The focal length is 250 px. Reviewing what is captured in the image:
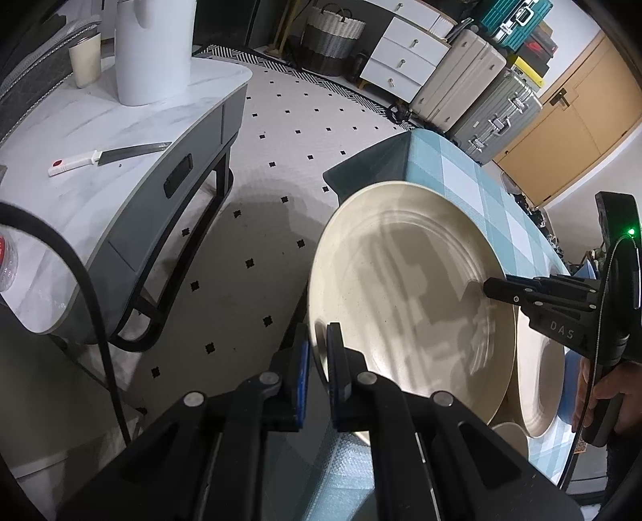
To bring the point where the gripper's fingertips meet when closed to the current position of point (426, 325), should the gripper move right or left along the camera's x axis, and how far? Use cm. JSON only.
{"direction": "right", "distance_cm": 7.8}

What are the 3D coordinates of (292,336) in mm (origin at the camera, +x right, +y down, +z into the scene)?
(-62, 165, 555)

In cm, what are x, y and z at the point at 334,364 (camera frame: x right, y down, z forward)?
(0.5, 3.6, 8.6)

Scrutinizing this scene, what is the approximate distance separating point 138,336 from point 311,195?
622mm

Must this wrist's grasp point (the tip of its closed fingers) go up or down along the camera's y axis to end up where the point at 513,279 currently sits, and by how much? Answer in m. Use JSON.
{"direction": "up", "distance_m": 0.022}

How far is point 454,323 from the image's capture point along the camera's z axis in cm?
17.3

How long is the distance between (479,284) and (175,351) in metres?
0.561

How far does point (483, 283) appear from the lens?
7.54 inches

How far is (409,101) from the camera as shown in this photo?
1157mm

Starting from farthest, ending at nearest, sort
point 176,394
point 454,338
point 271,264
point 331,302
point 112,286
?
point 271,264
point 176,394
point 112,286
point 454,338
point 331,302

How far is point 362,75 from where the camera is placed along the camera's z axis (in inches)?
43.76

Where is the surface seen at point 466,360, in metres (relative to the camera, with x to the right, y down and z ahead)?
(0.119, 0.076, 0.163)

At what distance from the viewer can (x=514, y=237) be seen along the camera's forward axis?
11.27 inches

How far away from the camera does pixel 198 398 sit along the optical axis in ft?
0.205

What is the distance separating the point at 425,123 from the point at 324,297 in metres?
1.558

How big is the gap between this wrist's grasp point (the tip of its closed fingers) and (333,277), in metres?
0.033

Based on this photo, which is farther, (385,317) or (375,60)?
(375,60)

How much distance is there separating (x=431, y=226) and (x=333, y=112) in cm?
105.0

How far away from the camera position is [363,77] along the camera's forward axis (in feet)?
3.682

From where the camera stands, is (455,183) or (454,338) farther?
(455,183)

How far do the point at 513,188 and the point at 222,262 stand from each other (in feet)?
7.506

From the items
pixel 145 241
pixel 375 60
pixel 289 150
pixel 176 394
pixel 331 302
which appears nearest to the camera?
pixel 331 302

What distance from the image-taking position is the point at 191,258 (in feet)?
1.775

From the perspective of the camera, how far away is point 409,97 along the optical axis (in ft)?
3.720

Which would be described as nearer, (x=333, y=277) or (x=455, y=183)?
(x=333, y=277)

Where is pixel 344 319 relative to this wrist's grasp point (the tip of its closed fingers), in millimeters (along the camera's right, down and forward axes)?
(15, -4, 9)

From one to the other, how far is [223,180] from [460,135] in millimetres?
1404
